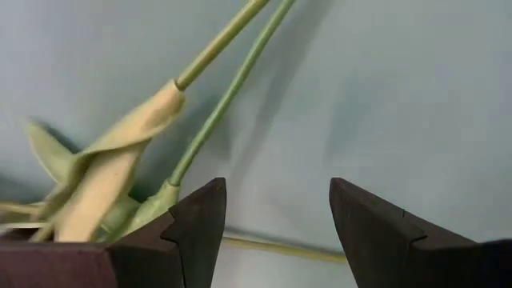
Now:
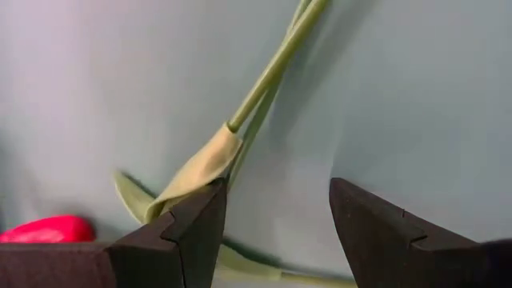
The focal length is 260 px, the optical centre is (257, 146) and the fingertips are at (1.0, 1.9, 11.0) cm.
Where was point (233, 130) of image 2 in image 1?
[180, 88]
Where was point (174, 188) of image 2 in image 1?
[107, 142]
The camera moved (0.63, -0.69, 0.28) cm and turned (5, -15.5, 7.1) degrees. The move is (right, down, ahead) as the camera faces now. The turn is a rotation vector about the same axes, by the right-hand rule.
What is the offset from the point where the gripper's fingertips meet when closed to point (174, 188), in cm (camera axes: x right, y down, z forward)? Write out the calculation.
Same point in image 1: (107, 142)
Lens distortion: small
Corrected for the turn = (107, 142) rotated by (-5, 15.5, -7.1) degrees = (191, 177)
Shift in x = 191 − 174 = 17 px
Pixels from centre = 191 − 257 = -66 px
Depth = (focal length × move right − pixels from centre × move ahead) ÷ shift = (260 × 0.63 − (-66) × 0.28) ÷ 17 = (163.8 − (-18.48)) ÷ 17 = 182.28 ÷ 17 = 10.7 cm
Right of the camera = (x − centre x) × depth ÷ focal length = (174 − 257) × 10.7 ÷ 260 = -3.4 cm
Down from the camera = (y − centre y) × depth ÷ focal length = (188 − 146) × 10.7 ÷ 260 = 1.7 cm
From the fingertips = (right, down, depth) − fingertips = (-3.4, 1.7, 10.7) − (1.0, 1.9, 11.0) = (-4.4, -0.2, -0.3) cm
Is that point where the fingertips would close? maybe
